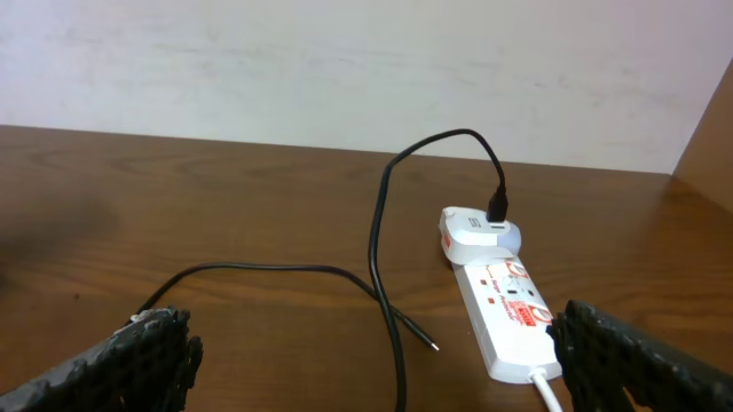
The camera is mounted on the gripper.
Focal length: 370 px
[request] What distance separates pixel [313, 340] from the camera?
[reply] 0.284 metres
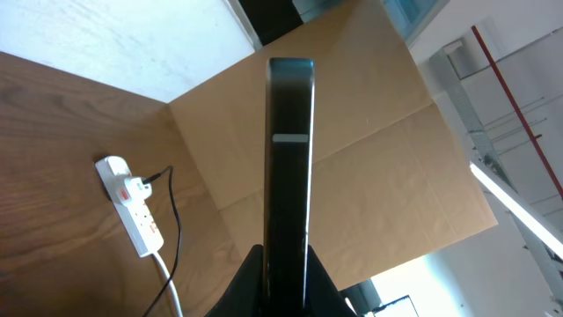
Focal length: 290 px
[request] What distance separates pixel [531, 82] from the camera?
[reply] 3.028 metres
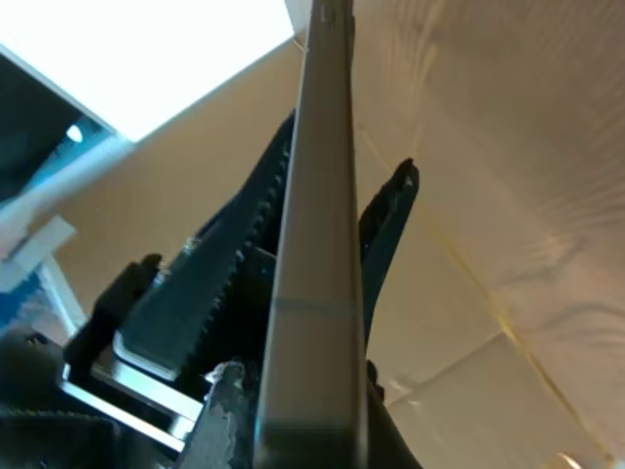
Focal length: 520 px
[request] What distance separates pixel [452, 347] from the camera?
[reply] 0.787 metres
